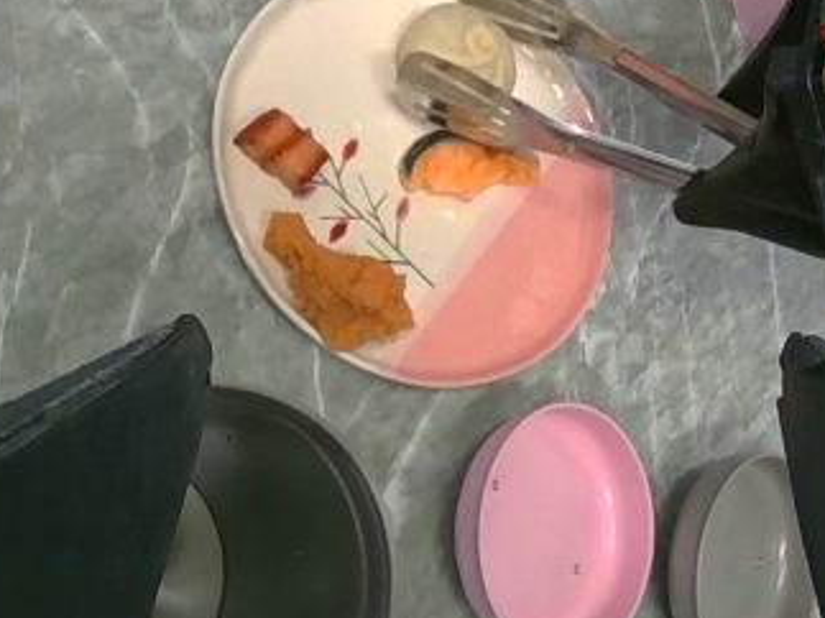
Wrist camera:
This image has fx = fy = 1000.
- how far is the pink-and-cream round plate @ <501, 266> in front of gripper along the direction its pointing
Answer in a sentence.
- To be level with the pink-and-cream round plate @ <501, 266>, the gripper must still advance 217 millimetres.
